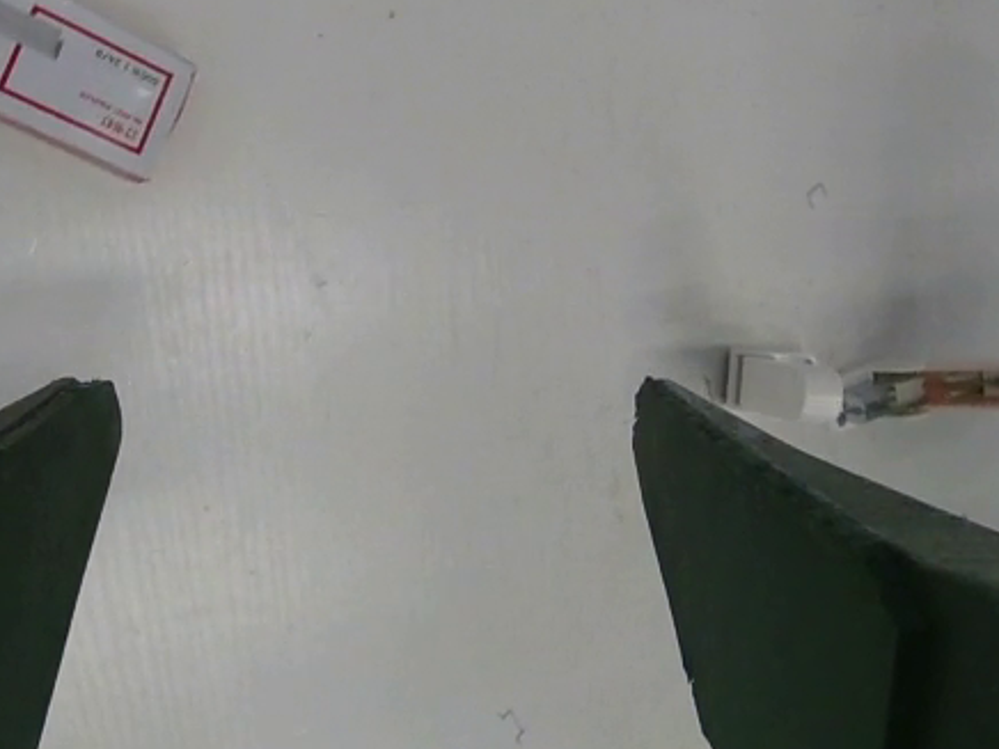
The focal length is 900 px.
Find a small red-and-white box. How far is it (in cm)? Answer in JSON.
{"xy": [17, 51], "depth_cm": 24.6}
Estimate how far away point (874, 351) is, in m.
0.463
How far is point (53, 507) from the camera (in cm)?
12.4
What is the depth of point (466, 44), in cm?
33.3
